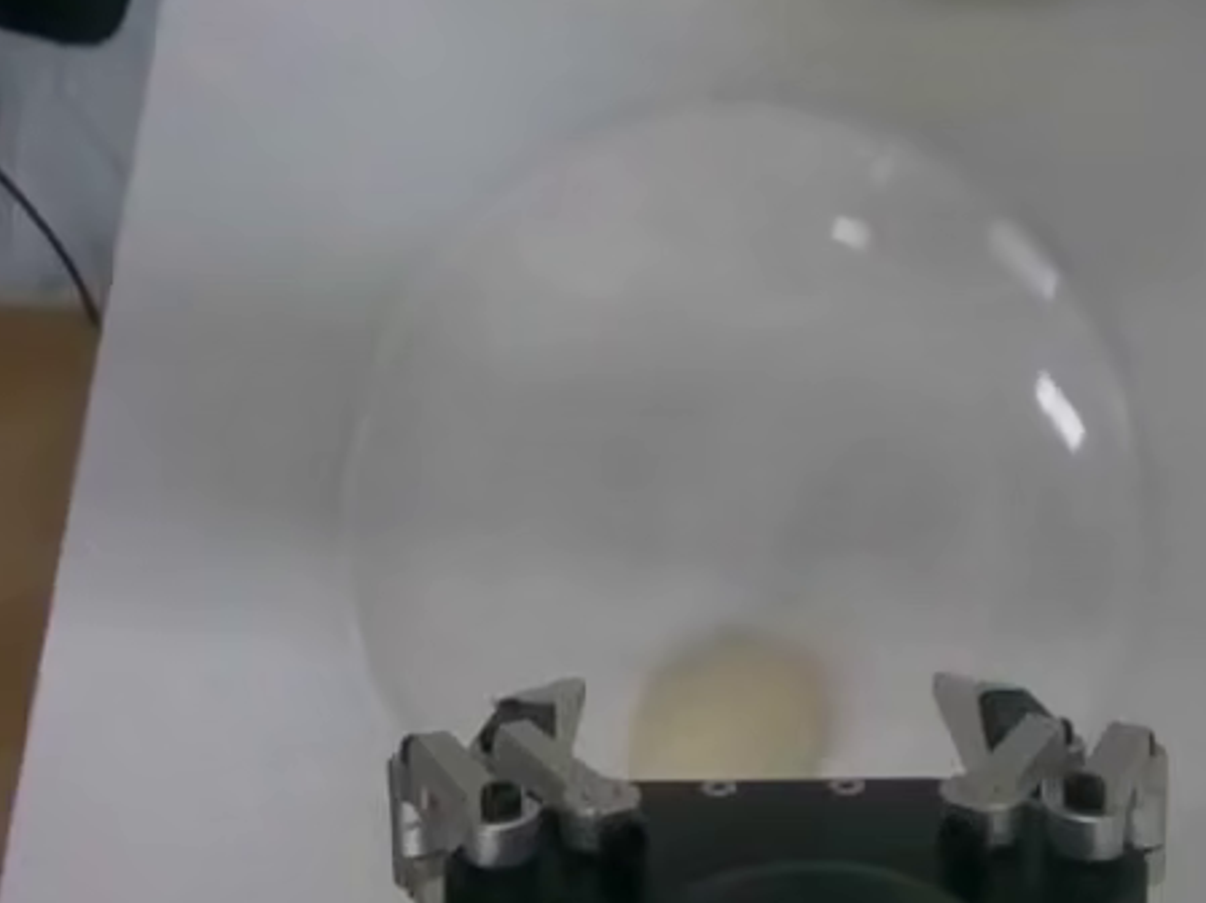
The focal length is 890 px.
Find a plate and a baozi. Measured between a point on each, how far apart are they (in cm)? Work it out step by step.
Plate: pixel (742, 388), depth ≈ 35.4 cm
Baozi: pixel (734, 705), depth ≈ 35.5 cm
Gap across the image ≈ 12.7 cm
Depth gap = 35.5 − 35.4 = 0.1 cm
Total distance = √(gap across the image² + depth gap²) = √(12.7² + 0.1²) = 12.7 cm
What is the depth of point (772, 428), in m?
0.357
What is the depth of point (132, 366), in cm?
31.4
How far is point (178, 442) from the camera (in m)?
0.317
